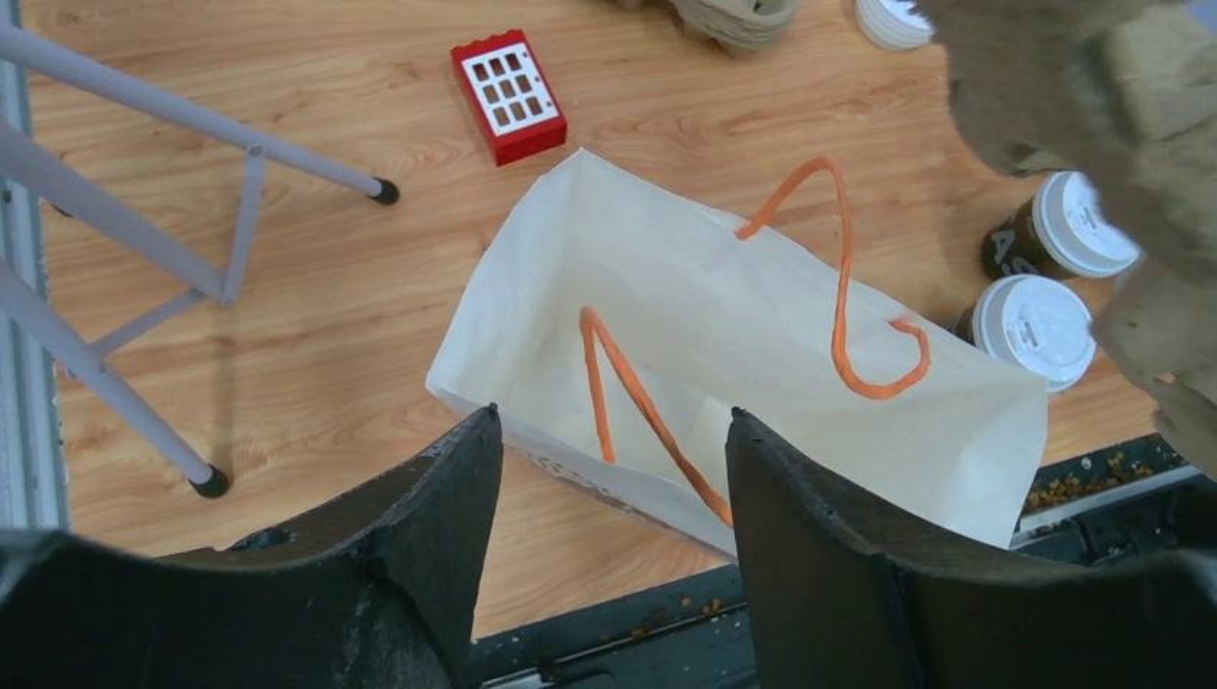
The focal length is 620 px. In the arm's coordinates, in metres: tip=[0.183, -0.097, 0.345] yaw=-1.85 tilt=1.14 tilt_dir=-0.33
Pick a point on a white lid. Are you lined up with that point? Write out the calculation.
White lid: pixel (1028, 316)
Spot straight below the gripper: (561, 481)
Error right in the picture ≈ 0.326 m
Error up in the picture ≈ 0.115 m
Picture right, in the arm's axes = (cos(yaw), sin(yaw)) = (cos(-1.85), sin(-1.85)) = (-0.276, -0.961)
Picture up, in the arm's axes = (-sin(yaw), cos(yaw)) = (0.961, -0.276)
Move = error right · picture right + error up · picture up = 0.326 · (-0.276, -0.961) + 0.115 · (0.961, -0.276) = (0.021, -0.345) m
Target = tip + move = (0.183, -0.097) + (0.021, -0.345) = (0.204, -0.442) m
Distance to move = √(0.021² + (-0.345)²) = 0.346 m
Lined up (within 0.02 m)? 0.346 ≥ 0.02, so no
